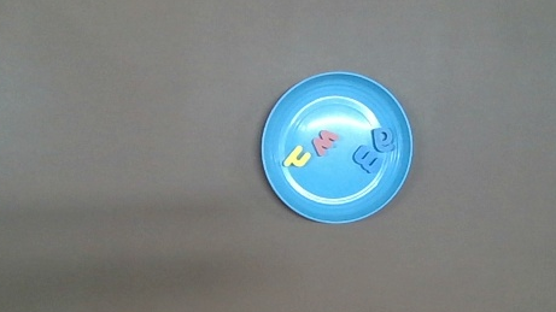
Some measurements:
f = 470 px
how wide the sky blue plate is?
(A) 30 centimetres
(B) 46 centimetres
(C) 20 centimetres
(C)
